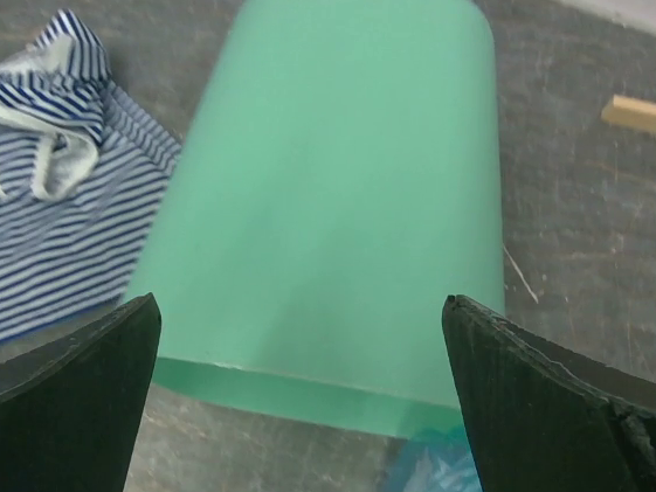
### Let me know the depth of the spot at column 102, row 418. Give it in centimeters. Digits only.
10.5

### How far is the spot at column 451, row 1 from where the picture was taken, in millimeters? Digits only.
316

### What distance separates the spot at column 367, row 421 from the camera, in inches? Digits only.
15.5

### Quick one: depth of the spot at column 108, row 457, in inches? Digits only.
4.3

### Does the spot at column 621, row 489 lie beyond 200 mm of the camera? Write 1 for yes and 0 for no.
0

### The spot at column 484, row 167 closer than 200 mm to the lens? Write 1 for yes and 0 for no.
0

